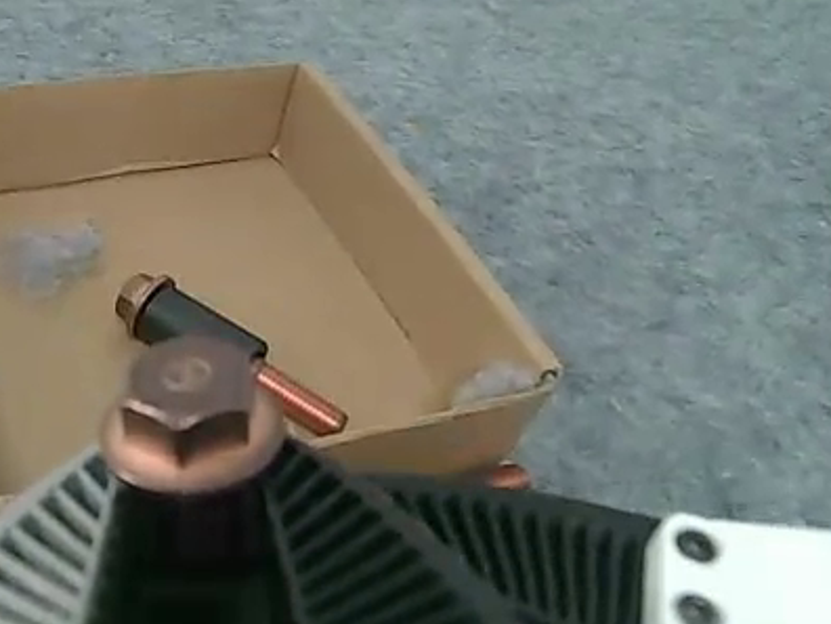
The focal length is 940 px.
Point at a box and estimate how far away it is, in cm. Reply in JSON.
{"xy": [244, 183], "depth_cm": 33.6}
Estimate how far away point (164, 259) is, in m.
0.301
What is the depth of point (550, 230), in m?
0.348
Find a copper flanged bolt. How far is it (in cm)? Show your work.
Location: (192, 427)
Endpoints: (126, 388), (269, 460)
Apparent size = √((269 - 126)² + (460 - 388)²) = 160 px
Physical size ≈ 1.7 cm
Depth = focal length · physical size / apparent size = 940 · 1.7 / 160 = 10.0 cm
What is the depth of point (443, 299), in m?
0.279
